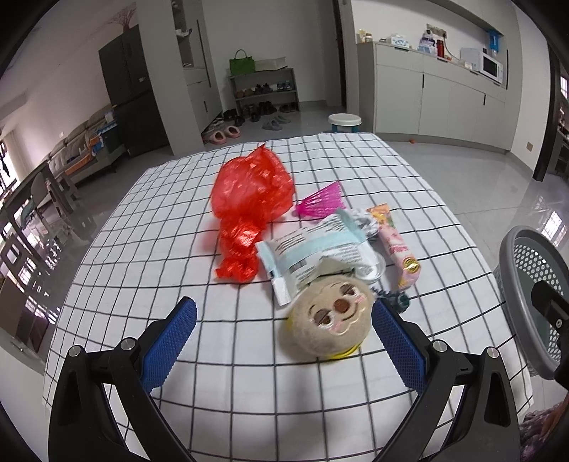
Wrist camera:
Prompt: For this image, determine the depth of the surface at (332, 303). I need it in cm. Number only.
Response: 16.2

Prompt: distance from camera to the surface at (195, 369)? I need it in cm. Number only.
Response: 17.0

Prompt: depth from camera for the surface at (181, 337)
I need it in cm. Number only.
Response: 8.7

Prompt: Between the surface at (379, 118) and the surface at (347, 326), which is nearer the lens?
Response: surface at (347, 326)

